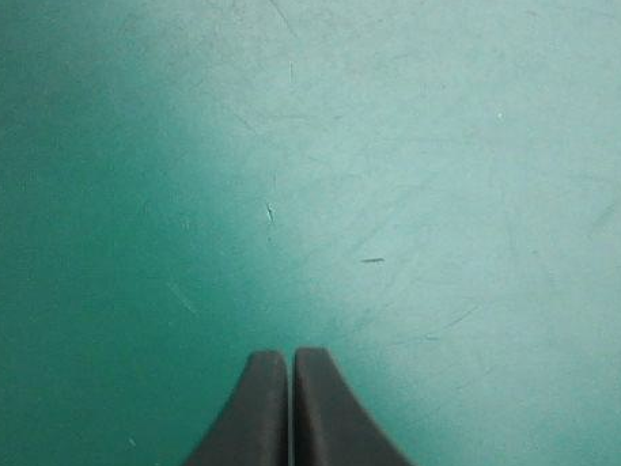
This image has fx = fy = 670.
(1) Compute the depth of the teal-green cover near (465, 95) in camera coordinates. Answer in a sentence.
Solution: The camera is separated from the teal-green cover near (465, 95) by 0.299 metres.
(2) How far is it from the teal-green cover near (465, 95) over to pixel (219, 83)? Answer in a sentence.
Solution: From the teal-green cover near (465, 95) to pixel (219, 83) it is 0.110 metres.
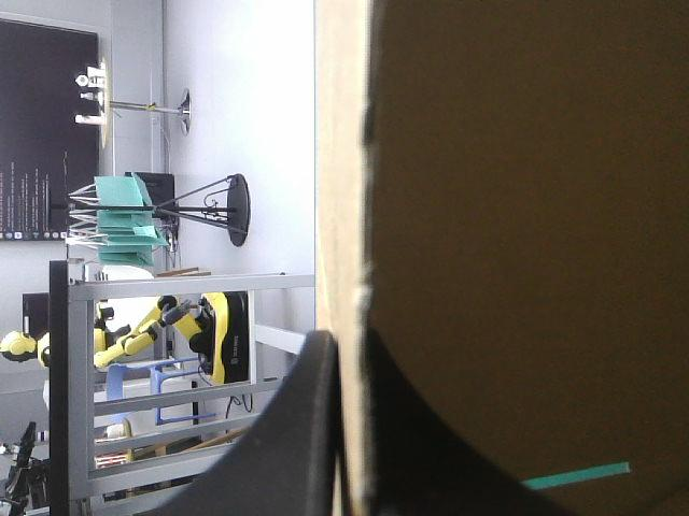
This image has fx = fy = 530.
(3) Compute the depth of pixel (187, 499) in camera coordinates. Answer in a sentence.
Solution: The camera is separated from pixel (187, 499) by 0.061 metres.
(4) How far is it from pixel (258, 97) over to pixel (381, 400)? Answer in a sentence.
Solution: From pixel (258, 97) to pixel (381, 400) it is 2.789 metres.
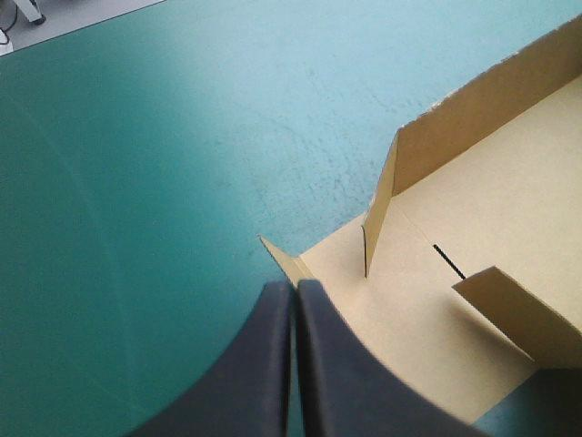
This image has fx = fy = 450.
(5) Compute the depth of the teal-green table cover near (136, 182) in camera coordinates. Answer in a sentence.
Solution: The camera is separated from the teal-green table cover near (136, 182) by 0.447 metres.
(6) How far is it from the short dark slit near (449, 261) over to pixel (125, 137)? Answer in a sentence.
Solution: From the short dark slit near (449, 261) to pixel (125, 137) it is 0.339 metres.
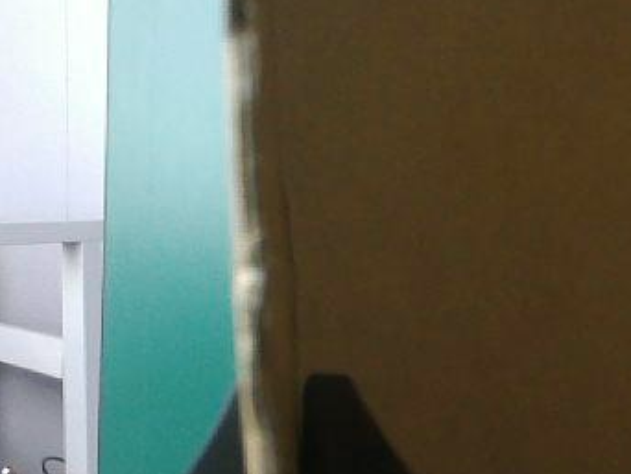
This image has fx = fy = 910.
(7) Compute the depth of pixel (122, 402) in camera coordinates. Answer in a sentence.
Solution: The camera is separated from pixel (122, 402) by 0.532 metres.
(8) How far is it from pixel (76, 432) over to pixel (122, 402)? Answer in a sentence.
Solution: From pixel (76, 432) to pixel (122, 402) it is 1.358 metres.
